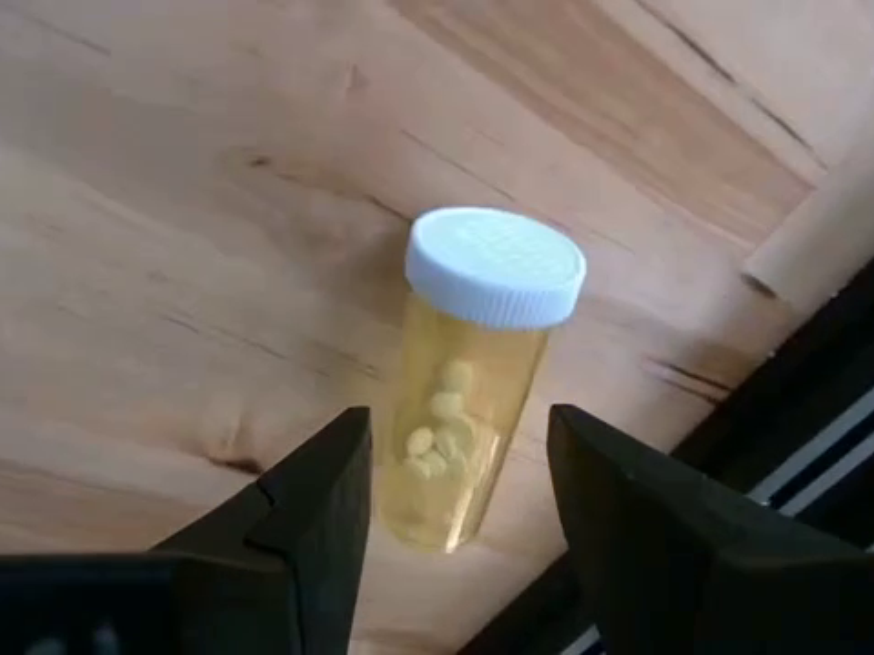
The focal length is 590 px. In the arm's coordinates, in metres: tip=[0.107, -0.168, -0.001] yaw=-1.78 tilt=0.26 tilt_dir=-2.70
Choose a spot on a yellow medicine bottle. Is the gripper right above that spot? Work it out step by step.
Yellow medicine bottle: pixel (454, 428)
Going straight down, the gripper lands at: (465, 414)
Error right in the picture ~ -0.001 m
Error up in the picture ~ -0.003 m
Picture right, in the arm's axes = (cos(yaw), sin(yaw)) = (cos(-1.78), sin(-1.78)) = (-0.208, -0.978)
Picture up, in the arm's axes = (-sin(yaw), cos(yaw)) = (0.978, -0.208)
Move = error right * picture right + error up * picture up = -0.001 * (-0.208, -0.978) + (-0.003) * (0.978, -0.208) = (-0.003, 0.002) m
New position = tip + move = (0.107, -0.168) + (-0.003, 0.002) = (0.104, -0.166) m
Length of the move = sqrt((-0.003)**2 + 0.002**2) = 0.004 m
Lined up (within 0.02 m)? 0.004 < 0.02, so yes
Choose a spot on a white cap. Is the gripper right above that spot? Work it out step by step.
White cap: pixel (494, 268)
Going straight down, the gripper lands at: (465, 414)
Error right in the picture ~ 0.003 m
Error up in the picture ~ 0.031 m
Picture right, in the arm's axes = (cos(yaw), sin(yaw)) = (cos(-1.78), sin(-1.78)) = (-0.208, -0.978)
Picture up, in the arm's axes = (-sin(yaw), cos(yaw)) = (0.978, -0.208)
Move = error right * picture right + error up * picture up = 0.003 * (-0.208, -0.978) + 0.031 * (0.978, -0.208) = (0.030, -0.009) m
New position = tip + move = (0.107, -0.168) + (0.030, -0.009) = (0.137, -0.177) m
Length of the move = sqrt(0.030**2 + (-0.009)**2) = 0.031 m
Lined up (within 0.02 m)? 0.031 >= 0.02, so no
